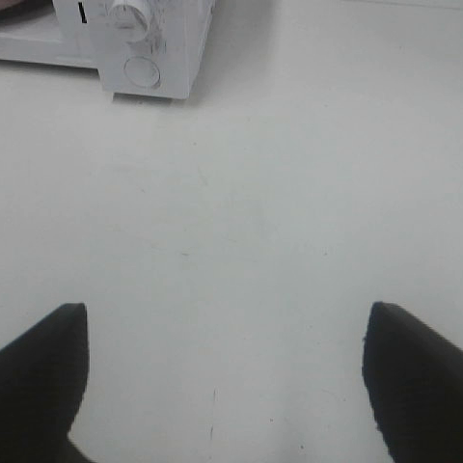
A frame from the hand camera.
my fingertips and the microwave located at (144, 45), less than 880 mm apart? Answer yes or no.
yes
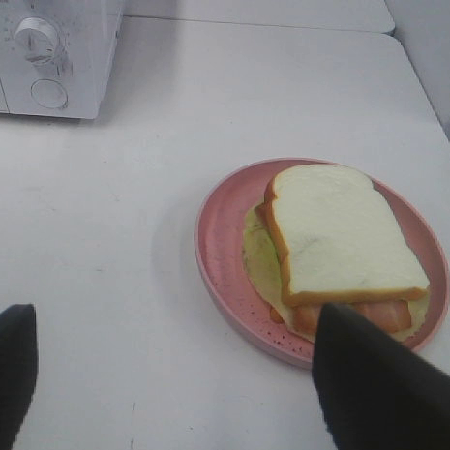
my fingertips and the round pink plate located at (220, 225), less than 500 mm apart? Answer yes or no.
yes
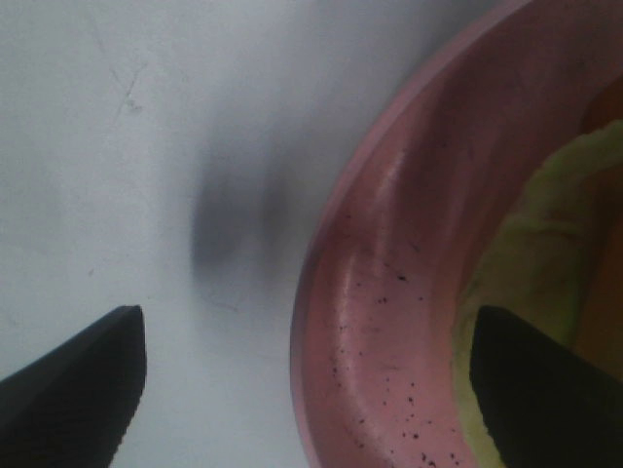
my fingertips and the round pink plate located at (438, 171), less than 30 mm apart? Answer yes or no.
no
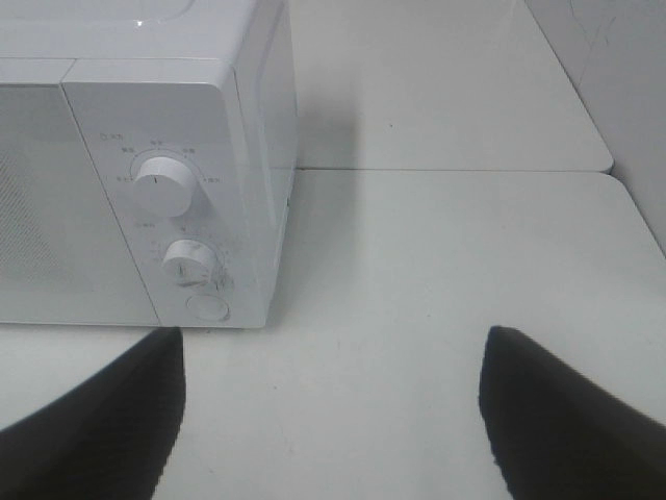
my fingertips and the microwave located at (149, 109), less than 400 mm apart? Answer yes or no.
yes
